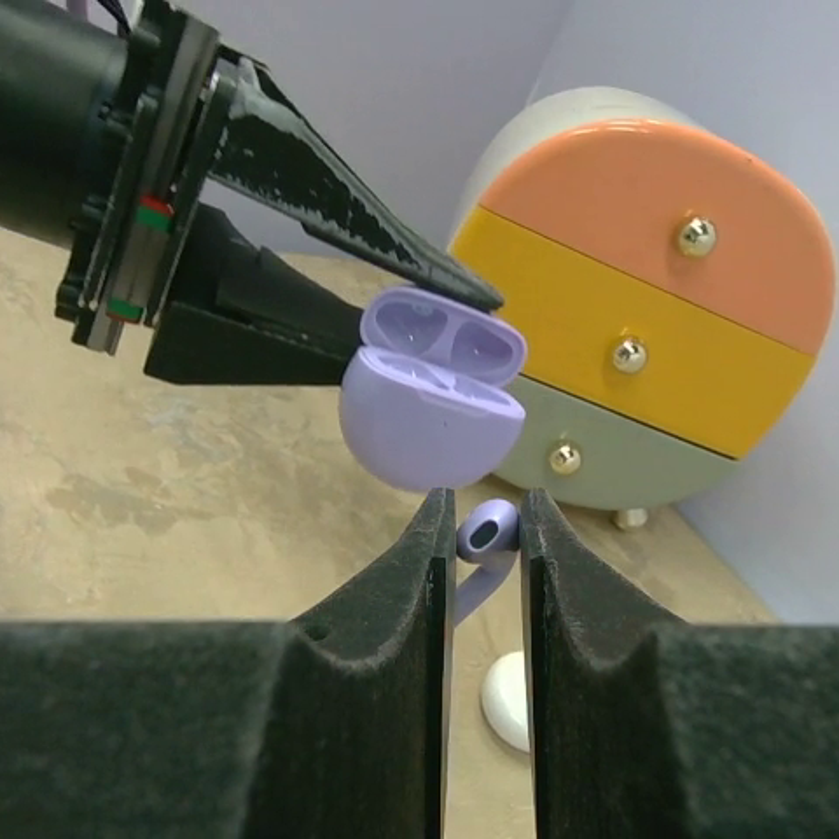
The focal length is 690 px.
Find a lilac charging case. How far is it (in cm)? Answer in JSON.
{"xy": [430, 420], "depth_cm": 17.2}
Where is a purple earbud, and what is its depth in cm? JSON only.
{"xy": [488, 537], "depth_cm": 14.2}
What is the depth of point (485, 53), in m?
0.65
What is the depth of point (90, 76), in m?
0.16
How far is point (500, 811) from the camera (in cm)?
29.6
